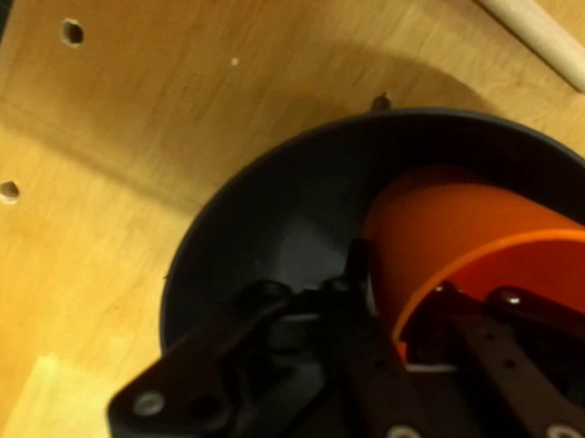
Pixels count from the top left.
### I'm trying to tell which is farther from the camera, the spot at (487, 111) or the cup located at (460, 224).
spot at (487, 111)

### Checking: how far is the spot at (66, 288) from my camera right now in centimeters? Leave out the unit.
23.5

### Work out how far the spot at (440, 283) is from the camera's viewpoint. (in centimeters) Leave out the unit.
12.8

